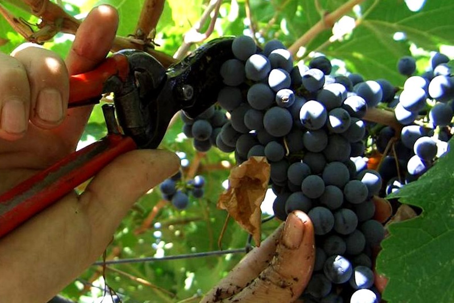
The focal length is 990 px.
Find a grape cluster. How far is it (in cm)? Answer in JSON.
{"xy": [308, 154], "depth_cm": 61.0}
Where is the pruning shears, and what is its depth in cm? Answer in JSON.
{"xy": [57, 181], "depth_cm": 53.0}
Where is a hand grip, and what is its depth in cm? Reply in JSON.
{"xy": [77, 98], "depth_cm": 53.1}
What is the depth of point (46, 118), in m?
0.506
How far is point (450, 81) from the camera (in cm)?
63.5
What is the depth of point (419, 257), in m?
0.558
